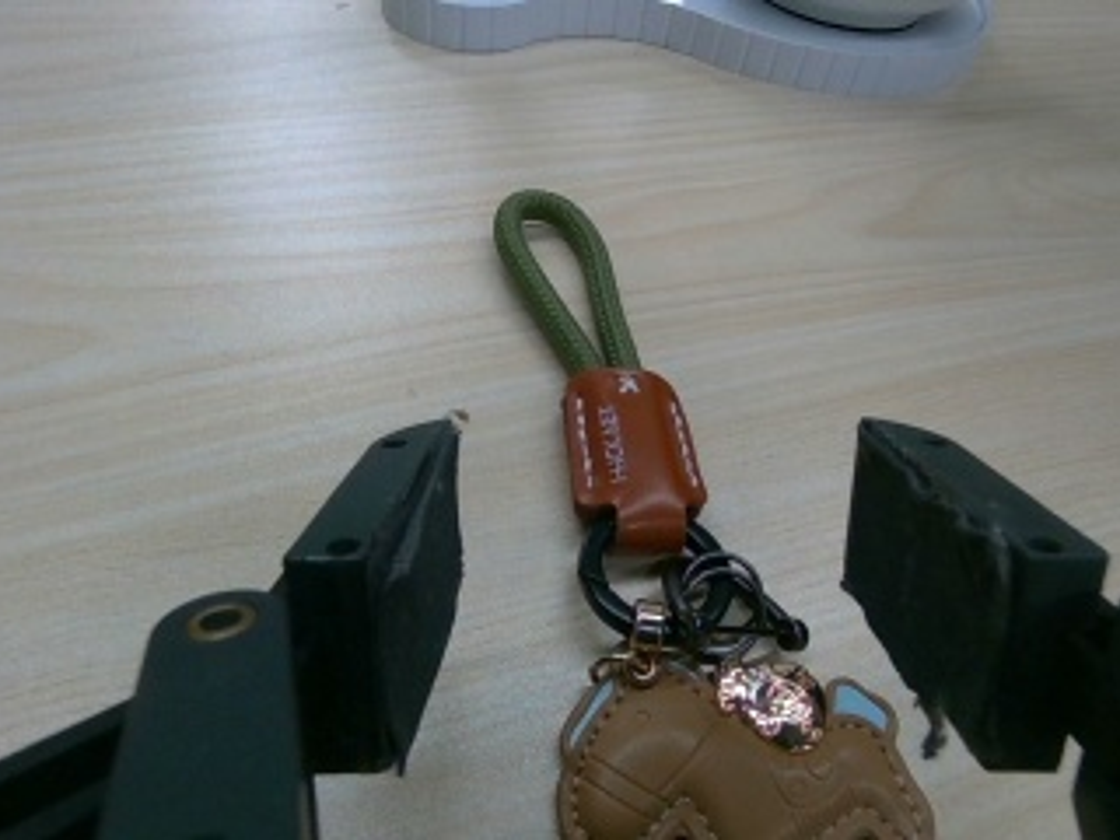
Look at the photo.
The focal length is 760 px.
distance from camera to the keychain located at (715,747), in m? approximately 0.113 m
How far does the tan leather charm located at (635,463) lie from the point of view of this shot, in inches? approximately 5.5 in
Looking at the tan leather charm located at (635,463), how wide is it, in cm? approximately 2.3 cm
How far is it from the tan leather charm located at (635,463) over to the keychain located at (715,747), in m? approximately 0.050 m
